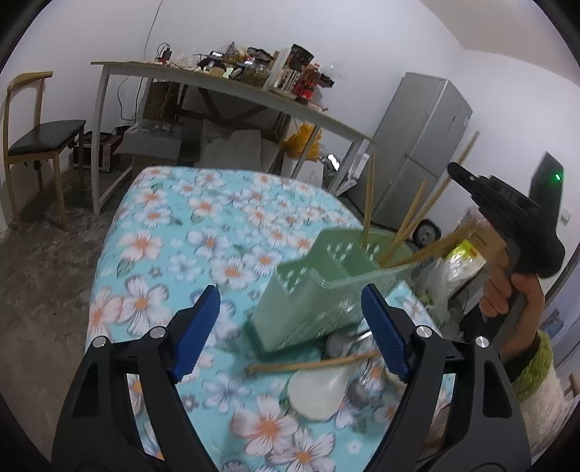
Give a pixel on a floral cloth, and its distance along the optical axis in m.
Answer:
(174,232), 0.311 m

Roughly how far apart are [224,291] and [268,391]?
14.0cm

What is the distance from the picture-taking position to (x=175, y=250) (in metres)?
0.287

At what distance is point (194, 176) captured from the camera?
45.8 centimetres

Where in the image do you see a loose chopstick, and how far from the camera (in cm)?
(312,365), 22.4 cm

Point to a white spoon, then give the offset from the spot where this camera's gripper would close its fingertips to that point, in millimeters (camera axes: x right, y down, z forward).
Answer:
(319,396), offset (31, 148, 66)

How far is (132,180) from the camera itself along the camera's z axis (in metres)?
0.876

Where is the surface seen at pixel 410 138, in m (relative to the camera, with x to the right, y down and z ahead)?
(1.096, -0.852, 1.707)

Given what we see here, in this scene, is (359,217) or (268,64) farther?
(359,217)

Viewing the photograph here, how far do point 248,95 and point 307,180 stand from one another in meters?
1.067

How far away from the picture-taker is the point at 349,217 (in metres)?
0.633

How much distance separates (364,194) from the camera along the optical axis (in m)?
2.189

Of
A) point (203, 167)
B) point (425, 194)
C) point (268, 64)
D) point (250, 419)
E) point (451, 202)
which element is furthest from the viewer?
point (425, 194)

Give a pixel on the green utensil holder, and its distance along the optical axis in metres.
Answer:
(319,301), 0.166 metres

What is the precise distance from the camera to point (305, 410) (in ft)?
0.574

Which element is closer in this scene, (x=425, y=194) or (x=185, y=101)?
(x=185, y=101)

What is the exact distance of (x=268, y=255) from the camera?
36.8cm

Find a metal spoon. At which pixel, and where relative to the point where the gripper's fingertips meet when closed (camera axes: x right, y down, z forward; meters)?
(341, 345), offset (0.067, 0.119, 0.136)

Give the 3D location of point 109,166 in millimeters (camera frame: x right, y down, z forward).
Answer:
(-1198, -423, 1058)

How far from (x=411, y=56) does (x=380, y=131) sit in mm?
1074

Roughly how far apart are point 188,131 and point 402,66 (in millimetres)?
2278

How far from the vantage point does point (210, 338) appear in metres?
0.214
